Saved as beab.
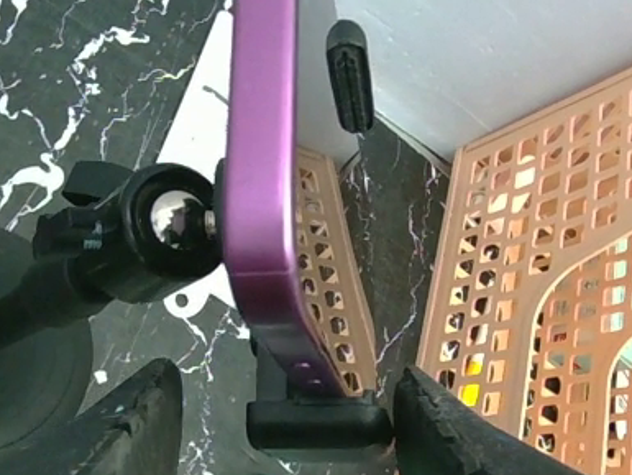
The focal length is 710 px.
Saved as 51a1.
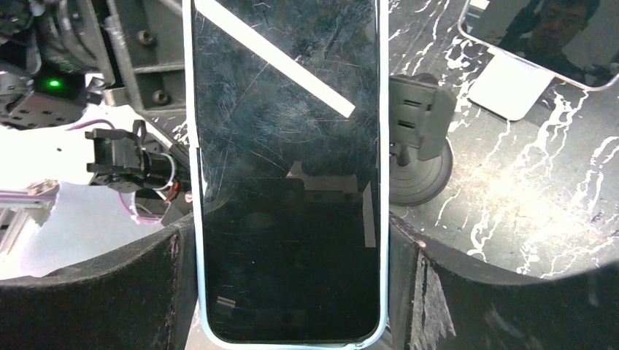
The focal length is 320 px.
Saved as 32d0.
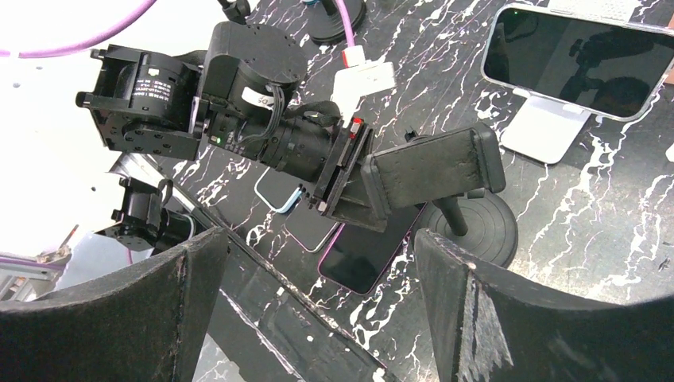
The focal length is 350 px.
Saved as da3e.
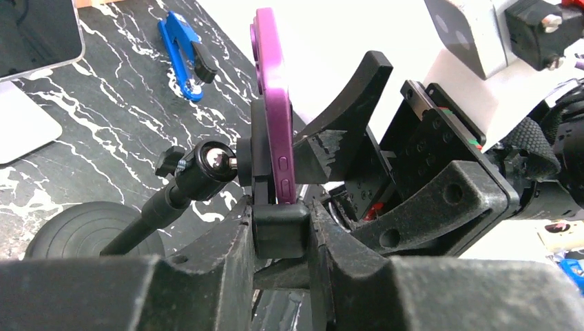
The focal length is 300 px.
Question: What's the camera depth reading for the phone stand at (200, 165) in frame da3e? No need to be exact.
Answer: Maybe 18 cm.

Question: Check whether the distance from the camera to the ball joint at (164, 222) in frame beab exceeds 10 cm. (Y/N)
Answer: Y

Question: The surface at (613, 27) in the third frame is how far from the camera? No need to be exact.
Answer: The surface at (613, 27) in the third frame sits about 28 cm away.

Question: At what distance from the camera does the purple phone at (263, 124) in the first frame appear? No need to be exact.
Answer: Maybe 8 cm.

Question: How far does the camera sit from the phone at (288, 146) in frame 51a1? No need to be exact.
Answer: Roughly 11 cm.

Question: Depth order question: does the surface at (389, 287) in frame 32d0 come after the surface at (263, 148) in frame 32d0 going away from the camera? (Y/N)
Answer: Y

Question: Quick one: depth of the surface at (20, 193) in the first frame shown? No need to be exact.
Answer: I'd say 34 cm.

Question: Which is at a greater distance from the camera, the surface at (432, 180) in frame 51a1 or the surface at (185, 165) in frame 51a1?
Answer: The surface at (185, 165) in frame 51a1, by depth.

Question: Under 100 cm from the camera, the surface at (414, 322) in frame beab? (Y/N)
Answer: Y

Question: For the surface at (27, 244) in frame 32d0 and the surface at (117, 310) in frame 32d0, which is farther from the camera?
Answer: I think the surface at (27, 244) in frame 32d0.

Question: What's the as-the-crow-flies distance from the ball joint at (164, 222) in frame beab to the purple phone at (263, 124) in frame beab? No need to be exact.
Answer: Roughly 8 cm.

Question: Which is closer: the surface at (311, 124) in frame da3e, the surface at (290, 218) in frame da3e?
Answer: the surface at (290, 218) in frame da3e

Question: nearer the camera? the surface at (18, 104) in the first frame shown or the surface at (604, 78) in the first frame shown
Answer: Going with the surface at (18, 104) in the first frame shown.

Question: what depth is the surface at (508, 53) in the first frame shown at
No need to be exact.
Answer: Close to 48 cm.

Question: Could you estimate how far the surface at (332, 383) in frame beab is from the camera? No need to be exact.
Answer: I'd estimate 12 cm.

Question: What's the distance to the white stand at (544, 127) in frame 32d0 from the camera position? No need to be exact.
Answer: I'd say 38 cm.

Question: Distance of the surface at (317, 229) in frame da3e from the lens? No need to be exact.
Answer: Approximately 10 cm.

